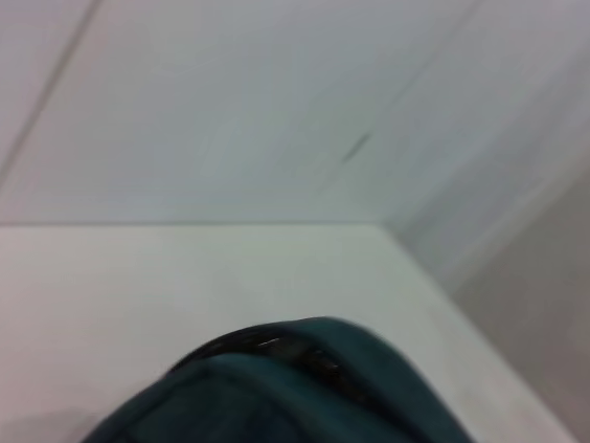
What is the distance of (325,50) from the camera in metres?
0.53

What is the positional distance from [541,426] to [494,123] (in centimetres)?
41.9

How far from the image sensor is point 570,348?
64.88 inches

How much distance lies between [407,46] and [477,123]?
30.4cm

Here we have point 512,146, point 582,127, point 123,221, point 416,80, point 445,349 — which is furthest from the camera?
point 582,127

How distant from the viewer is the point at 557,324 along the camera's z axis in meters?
1.66

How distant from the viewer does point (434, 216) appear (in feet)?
3.60

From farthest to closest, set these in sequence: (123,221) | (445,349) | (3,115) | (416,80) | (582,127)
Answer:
1. (582,127)
2. (445,349)
3. (416,80)
4. (123,221)
5. (3,115)

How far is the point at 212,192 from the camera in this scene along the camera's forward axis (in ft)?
1.98

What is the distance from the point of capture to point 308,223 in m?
0.80

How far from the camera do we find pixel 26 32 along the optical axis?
1.167ft

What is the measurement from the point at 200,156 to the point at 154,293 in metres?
0.12

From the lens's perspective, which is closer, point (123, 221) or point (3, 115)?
point (3, 115)

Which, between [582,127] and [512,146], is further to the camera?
[582,127]

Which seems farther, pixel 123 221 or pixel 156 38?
pixel 123 221

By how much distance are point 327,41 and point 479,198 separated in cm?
73.6

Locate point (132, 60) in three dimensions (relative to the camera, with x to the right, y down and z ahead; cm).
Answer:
(-10.5, -10.4, 41.6)

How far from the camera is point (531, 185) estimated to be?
53.23 inches

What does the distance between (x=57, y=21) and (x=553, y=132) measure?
0.97 meters

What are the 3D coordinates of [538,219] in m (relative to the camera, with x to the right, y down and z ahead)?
(0.634, -0.005, 1.665)

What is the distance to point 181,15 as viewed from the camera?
0.41 metres

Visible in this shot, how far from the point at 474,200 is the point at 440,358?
46.0 centimetres

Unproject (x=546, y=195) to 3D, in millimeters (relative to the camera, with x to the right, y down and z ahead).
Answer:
(598, -62, 1520)
